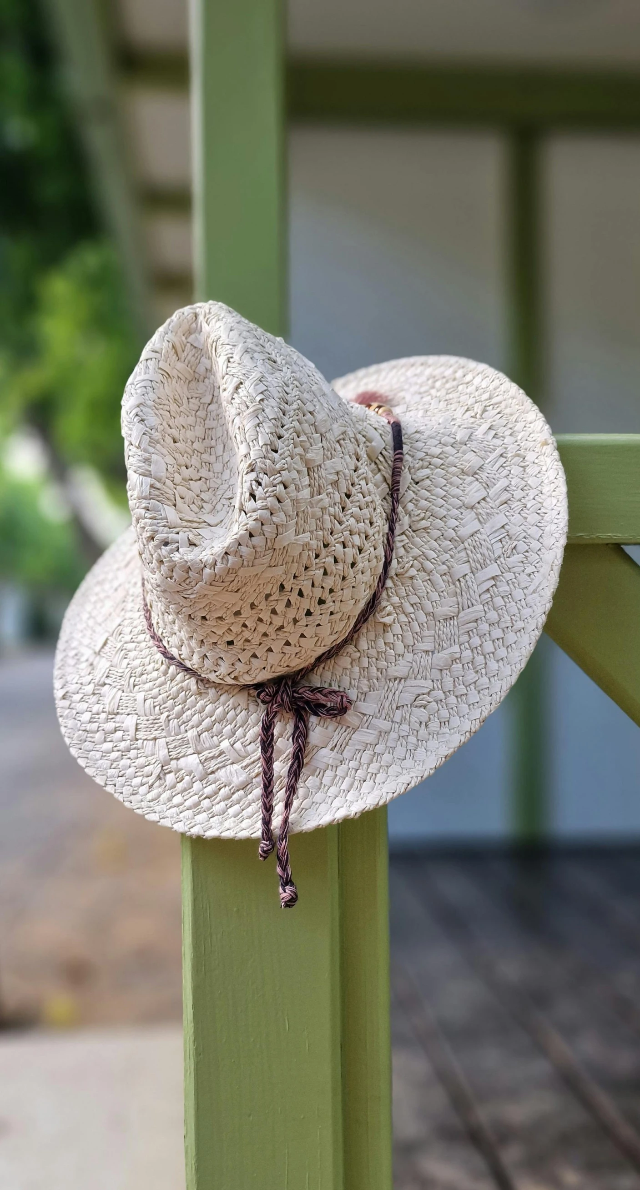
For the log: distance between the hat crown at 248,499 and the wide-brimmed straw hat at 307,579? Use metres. The distance is about 0.060 m.
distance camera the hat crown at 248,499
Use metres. Around 0.778 m.
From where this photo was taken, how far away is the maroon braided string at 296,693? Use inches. Roughly 33.0 in.
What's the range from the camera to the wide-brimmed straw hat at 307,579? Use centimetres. It's roughly 80.3 cm from the lens.
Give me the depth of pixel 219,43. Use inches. Looks like 37.9 in.
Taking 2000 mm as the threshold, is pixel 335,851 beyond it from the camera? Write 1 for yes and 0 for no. 0
